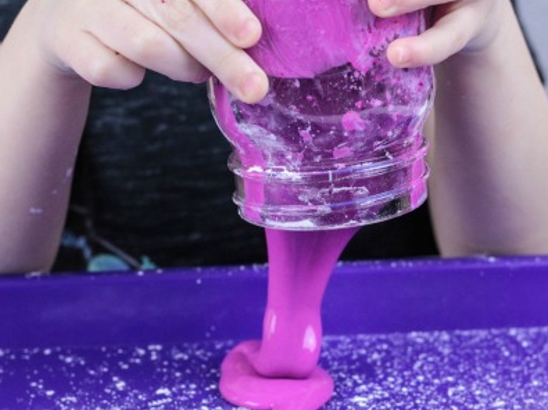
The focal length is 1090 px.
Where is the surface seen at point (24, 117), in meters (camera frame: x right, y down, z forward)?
(-0.16, -0.06, 0.70)

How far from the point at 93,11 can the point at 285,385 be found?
0.23 m

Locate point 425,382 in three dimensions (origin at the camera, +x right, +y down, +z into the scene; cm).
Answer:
(9, 10, 62)

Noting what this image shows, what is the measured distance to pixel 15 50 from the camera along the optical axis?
0.68 m

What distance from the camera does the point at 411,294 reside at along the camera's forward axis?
2.28 feet

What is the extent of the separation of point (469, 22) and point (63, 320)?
12.7 inches

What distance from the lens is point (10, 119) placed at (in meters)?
0.71

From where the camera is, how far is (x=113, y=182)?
966mm

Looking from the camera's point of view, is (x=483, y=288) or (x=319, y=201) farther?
(x=483, y=288)

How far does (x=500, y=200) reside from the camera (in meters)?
0.76

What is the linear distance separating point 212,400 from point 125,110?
1.35 ft

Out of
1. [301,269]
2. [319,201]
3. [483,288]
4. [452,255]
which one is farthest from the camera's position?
[452,255]

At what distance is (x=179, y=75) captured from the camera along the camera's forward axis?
53 cm

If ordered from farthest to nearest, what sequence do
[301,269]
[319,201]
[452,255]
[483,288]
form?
1. [452,255]
2. [483,288]
3. [301,269]
4. [319,201]

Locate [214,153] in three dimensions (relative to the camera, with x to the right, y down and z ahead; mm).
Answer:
(-53, -46, 960)

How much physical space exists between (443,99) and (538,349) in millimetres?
168

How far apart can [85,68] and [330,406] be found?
23 cm

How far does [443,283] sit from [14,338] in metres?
0.28

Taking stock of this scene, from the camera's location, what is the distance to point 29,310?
694mm

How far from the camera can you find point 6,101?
0.70 metres

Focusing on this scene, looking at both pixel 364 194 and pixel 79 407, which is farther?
pixel 79 407

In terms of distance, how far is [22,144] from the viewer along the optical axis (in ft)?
2.34

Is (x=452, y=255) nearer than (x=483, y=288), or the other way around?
(x=483, y=288)
